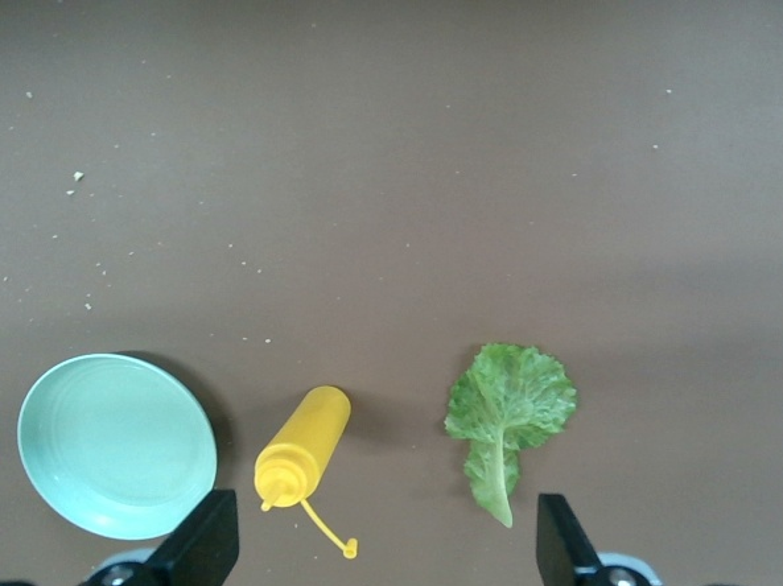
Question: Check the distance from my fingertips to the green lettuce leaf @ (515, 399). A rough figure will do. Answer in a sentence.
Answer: The green lettuce leaf @ (515, 399) sits 33 centimetres from the gripper's fingertips.

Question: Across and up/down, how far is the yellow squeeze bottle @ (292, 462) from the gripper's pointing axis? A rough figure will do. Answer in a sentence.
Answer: To center the yellow squeeze bottle @ (292, 462) on the tool axis, the gripper moves 8 centimetres left and 6 centimetres down.

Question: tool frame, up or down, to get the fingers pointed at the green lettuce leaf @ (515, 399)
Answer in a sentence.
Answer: To aim directly at the green lettuce leaf @ (515, 399), the end effector must shift, in its own frame, down.

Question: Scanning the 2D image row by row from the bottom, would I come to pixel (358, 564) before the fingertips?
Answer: Yes.

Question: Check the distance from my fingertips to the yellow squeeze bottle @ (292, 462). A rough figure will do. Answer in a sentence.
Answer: The yellow squeeze bottle @ (292, 462) sits 21 centimetres from the gripper's fingertips.

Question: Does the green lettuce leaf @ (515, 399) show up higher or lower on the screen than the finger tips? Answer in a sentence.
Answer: The green lettuce leaf @ (515, 399) is higher in the photo.

